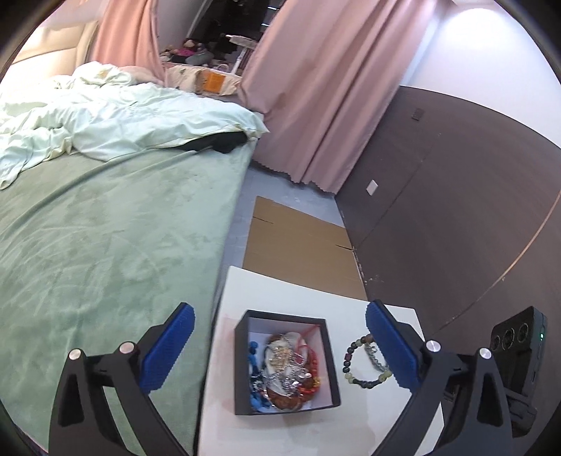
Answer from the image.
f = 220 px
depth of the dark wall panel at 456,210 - 27.2 in
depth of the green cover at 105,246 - 10.0 in
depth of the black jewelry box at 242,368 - 7.6 in
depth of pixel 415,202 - 37.6 in
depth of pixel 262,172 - 67.4 in
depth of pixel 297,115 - 52.4 in
